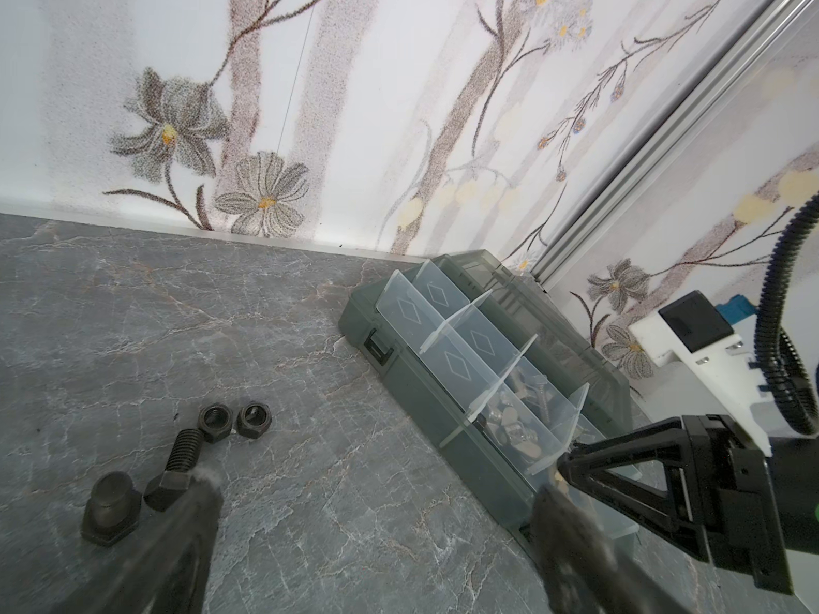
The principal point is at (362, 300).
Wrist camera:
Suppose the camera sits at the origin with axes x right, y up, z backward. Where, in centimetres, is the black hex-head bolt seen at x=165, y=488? (-11.1, -9.3, -18.3)
